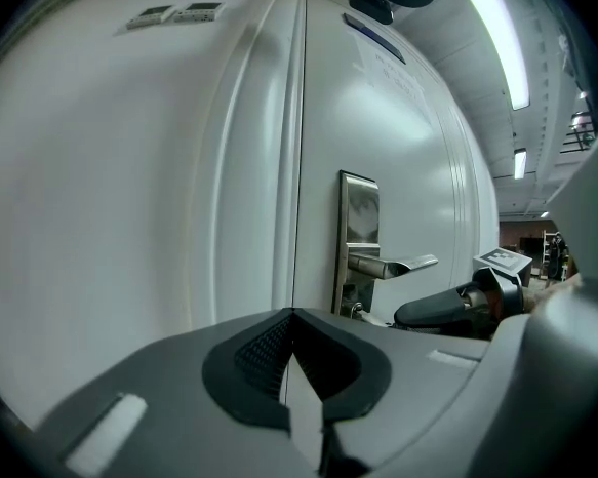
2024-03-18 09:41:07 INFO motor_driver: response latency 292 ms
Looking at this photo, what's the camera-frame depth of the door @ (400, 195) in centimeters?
Somewhere near 25.4 centimetres.
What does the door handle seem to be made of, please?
It seems to be made of shiny metal.
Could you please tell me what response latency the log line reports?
The log line reports a response latency of 292 ms.
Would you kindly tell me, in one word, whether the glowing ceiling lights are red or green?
White
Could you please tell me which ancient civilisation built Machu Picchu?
The Inca
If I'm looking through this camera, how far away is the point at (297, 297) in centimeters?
Its depth is about 18.1 centimetres.
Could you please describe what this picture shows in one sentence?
A wrist or gripper camera looks past dark gripper fingers at a closed pale door with a shiny lever handle, with a room lit by ceiling lights off to the right.
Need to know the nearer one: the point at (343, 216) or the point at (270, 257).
The point at (270, 257) is nearer the lens.
